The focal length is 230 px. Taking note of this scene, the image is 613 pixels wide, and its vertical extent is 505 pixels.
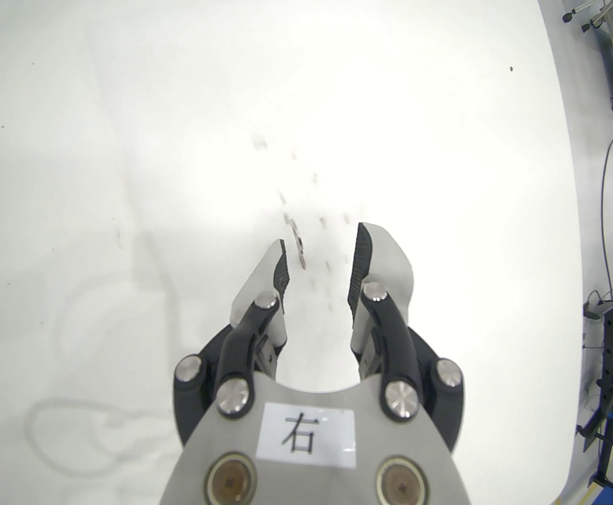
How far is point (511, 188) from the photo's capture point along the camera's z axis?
0.651ft

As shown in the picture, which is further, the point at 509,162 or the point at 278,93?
the point at 509,162

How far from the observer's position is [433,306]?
0.587ft

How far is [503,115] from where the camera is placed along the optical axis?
0.20 metres

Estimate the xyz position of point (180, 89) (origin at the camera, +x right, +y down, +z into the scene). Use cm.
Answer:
(-8.1, -9.2, 13.4)

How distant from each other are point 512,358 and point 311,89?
0.29 m

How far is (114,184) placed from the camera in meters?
0.13

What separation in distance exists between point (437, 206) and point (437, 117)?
0.07m

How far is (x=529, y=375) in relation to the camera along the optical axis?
0.691 ft

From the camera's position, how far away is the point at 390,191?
168 mm

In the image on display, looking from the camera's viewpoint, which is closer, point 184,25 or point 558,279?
point 184,25

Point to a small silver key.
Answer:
(298, 240)

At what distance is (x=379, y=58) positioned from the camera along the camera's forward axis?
16.4cm

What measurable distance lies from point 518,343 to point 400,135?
22.4cm

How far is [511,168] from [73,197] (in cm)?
33.2

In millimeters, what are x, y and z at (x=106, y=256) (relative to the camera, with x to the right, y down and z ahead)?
(-121, 11, 126)

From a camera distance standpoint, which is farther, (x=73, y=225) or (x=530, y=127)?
(x=530, y=127)

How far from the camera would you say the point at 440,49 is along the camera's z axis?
0.18 metres
